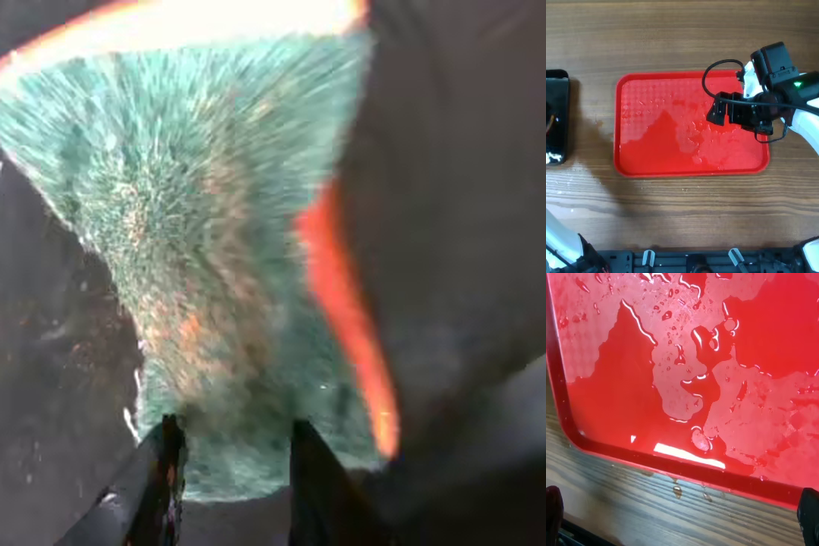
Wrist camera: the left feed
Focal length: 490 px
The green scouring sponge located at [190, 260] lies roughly 1.5 in from the fingertips.
